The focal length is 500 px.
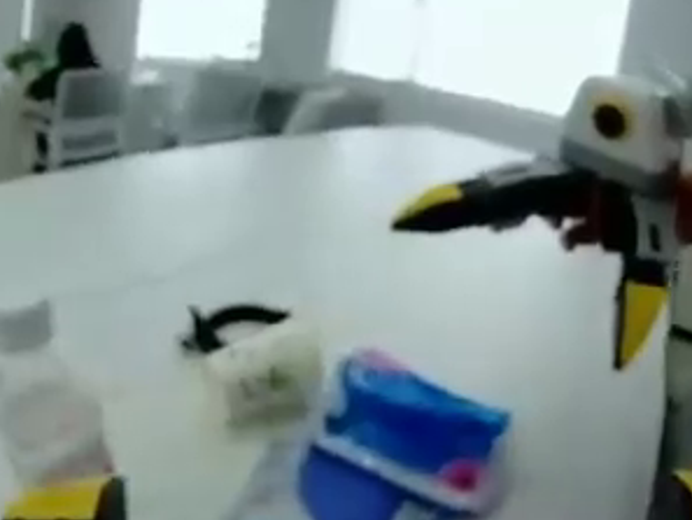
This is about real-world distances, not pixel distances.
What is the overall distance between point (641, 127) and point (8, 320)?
0.329 meters

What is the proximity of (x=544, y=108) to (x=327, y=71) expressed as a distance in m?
1.411

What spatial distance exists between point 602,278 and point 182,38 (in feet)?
13.236

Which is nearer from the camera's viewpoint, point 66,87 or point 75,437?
point 75,437

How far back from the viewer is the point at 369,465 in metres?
0.325

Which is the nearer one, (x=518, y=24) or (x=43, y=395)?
(x=43, y=395)

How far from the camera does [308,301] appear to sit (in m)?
0.573

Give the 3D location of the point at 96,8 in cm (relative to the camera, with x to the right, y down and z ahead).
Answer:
(-274.8, -269.9, 435.7)

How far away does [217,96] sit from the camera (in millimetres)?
2571

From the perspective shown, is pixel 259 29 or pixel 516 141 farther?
pixel 259 29

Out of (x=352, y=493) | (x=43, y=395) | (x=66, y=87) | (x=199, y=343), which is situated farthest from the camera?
(x=66, y=87)

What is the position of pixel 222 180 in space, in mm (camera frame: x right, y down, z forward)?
(-262, -167, 1014)

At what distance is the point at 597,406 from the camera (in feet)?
1.413

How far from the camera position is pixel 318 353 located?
385 millimetres

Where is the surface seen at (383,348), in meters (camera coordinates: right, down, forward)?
(0.038, 0.090, 0.500)

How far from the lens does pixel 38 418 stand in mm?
175

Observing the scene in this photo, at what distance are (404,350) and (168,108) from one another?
2.878m

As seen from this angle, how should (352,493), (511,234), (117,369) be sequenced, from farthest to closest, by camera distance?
(511,234)
(117,369)
(352,493)

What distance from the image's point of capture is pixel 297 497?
0.299 metres

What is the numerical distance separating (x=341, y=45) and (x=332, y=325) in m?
2.853

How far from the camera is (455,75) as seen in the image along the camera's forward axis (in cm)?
262.9

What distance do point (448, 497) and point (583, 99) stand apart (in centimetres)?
27.4

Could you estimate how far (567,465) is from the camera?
35.3 centimetres
